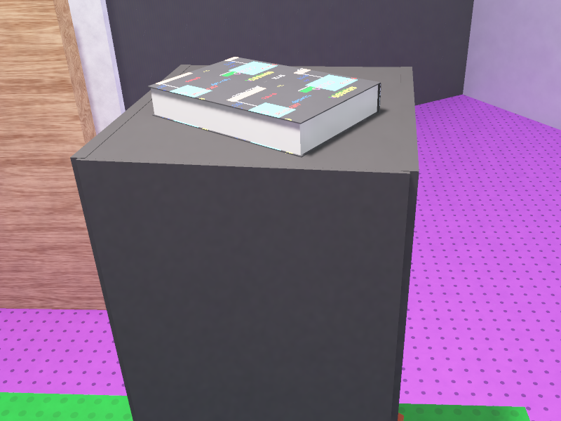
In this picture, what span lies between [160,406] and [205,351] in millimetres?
106

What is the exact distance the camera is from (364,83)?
0.546 m

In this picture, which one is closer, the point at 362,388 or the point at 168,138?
the point at 168,138

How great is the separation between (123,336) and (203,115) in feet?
0.785

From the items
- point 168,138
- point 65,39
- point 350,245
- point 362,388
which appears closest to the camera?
point 350,245

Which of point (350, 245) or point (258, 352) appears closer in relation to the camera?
point (350, 245)

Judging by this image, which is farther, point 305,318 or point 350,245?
point 305,318

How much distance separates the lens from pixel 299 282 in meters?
0.512

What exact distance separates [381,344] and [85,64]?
2242mm

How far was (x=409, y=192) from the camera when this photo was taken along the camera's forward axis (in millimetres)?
454

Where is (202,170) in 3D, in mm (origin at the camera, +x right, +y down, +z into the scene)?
(-64, -33, 473)

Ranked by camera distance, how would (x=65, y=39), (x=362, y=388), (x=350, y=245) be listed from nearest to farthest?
(x=350, y=245) → (x=362, y=388) → (x=65, y=39)

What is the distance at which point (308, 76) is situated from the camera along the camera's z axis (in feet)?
1.875

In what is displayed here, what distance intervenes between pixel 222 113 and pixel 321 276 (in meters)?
0.170

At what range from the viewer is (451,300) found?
2.397 m

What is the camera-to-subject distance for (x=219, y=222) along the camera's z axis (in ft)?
1.625

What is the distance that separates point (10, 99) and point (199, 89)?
169.7cm

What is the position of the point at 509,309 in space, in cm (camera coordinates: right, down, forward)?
(93.0, 40.0, 233.5)

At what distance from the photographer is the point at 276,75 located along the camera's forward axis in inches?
22.84

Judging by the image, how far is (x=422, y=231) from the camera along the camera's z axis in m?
2.880

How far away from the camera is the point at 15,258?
2328 mm

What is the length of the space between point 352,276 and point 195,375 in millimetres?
212

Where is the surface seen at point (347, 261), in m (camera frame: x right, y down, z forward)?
(0.057, 0.043, 0.492)
